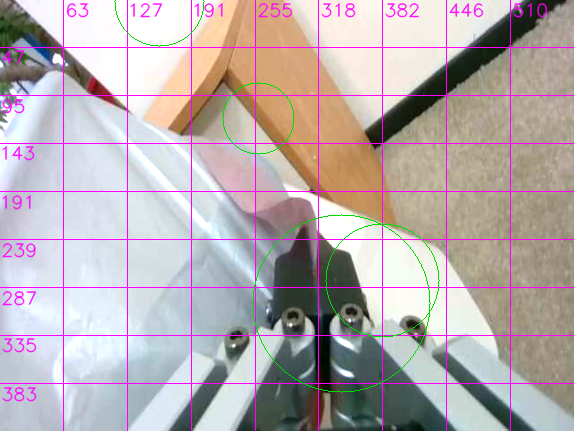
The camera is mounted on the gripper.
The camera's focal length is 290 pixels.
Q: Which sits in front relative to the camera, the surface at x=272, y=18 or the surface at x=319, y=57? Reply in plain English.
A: Between the surface at x=272, y=18 and the surface at x=319, y=57, the one more in the foreground is the surface at x=272, y=18.
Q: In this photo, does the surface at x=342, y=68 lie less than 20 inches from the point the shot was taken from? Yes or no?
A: No.
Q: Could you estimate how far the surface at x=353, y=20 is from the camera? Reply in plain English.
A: The surface at x=353, y=20 has a depth from the camera of 23.7 inches.
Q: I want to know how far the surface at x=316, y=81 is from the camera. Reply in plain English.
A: Seen from the camera, the surface at x=316, y=81 lies at a depth of 21.0 inches.
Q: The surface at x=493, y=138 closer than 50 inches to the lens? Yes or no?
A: Yes.
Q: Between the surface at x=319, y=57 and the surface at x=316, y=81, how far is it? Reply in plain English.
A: In the real scene, the surface at x=316, y=81 and the surface at x=319, y=57 are separated by 4.1 inches, point to point.
